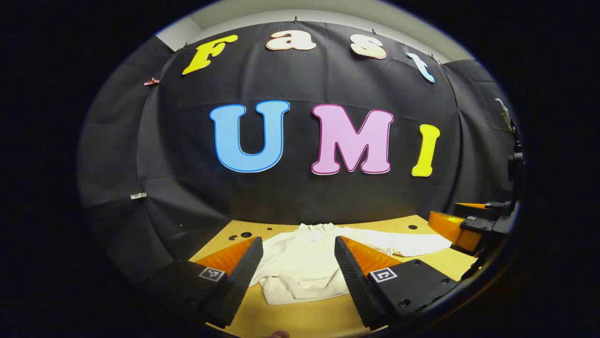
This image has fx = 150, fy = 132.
### Can you tell how far the white long-sleeved garment @ <300, 267> is from the camera (centimeters)?
40.4 cm

### Camera distance of pixel <314, 129> (centimeters)?
55.2 cm

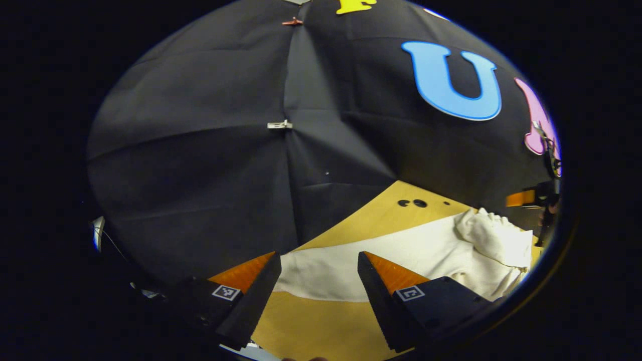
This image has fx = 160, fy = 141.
### Can you tell how far pixel <357, 98> is from the camera (centimeters)?
52.7 cm

### Camera distance of pixel <329, 299> (centimeters)?
20.4 cm

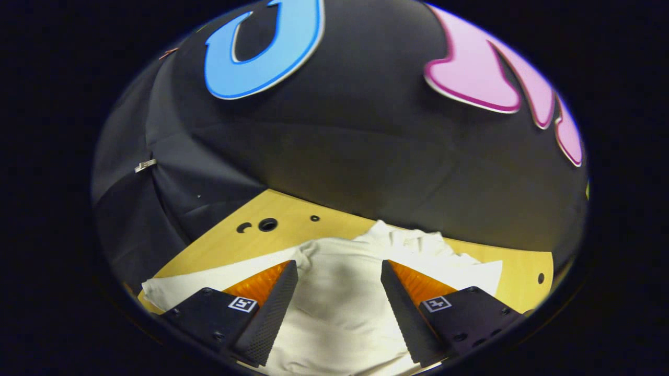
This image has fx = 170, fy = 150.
### Can you tell how far pixel <381, 310> is from the camera (centimeters)?
20.5 cm

### Camera distance of the garment @ <340, 313> (centimeters)?
20.8 cm

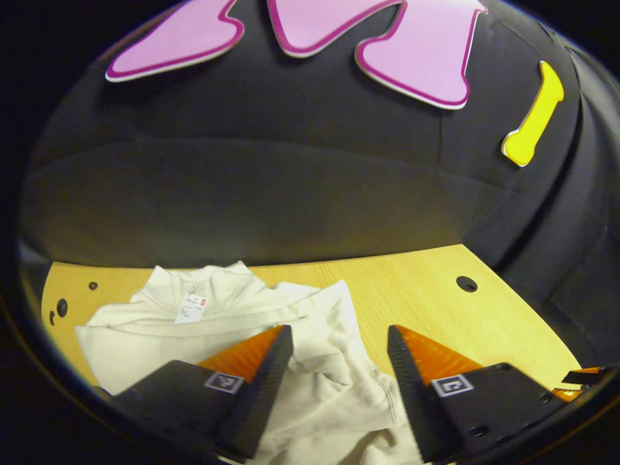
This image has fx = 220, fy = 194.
### Can you tell how far the garment @ <229, 317> is from the camera (centimeters)?
26.8 cm

### Camera distance of the small tag @ <191, 307> (centimeters)?
27.0 cm

